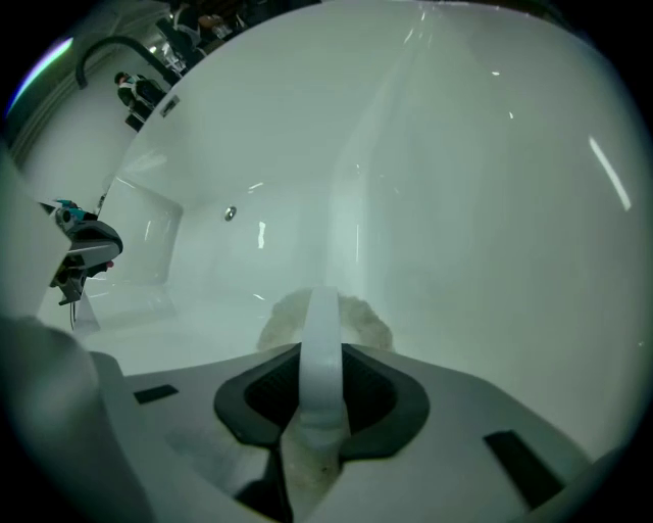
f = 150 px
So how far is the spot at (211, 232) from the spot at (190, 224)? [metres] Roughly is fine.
0.23 metres
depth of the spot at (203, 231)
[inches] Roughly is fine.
24 inches
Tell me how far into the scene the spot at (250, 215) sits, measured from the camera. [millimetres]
537 millimetres
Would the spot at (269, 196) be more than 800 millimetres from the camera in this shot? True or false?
false
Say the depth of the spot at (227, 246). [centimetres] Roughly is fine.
54 centimetres
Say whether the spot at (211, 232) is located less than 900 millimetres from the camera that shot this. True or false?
true
